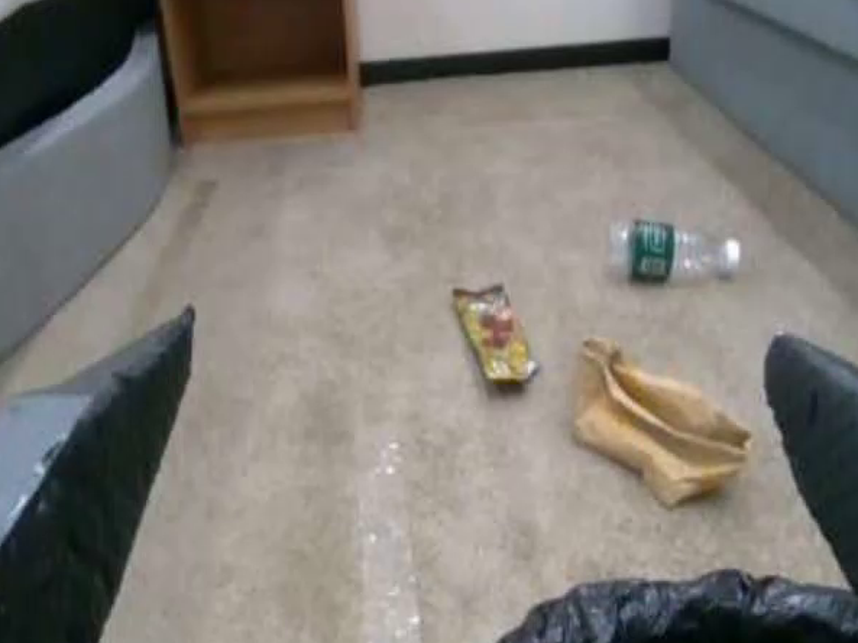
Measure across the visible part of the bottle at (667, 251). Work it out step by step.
Actual size ≈ 17.5 cm
Opposite edges: (609, 251), (740, 251)
Apparent size = 740 − 609 = 131 px
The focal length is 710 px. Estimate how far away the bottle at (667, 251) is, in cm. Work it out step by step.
Distance from the camera = focal length × actual size ÷ apparent size = 710 × 17.5 ÷ 131 = 94.8 cm
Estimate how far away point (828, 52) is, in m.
1.09
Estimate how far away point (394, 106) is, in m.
1.70
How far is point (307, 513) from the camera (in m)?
0.69
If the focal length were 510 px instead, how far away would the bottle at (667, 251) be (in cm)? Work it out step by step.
Distance from the camera = focal length × actual size ÷ apparent size = 510 × 17.5 ÷ 131 = 68.1 cm
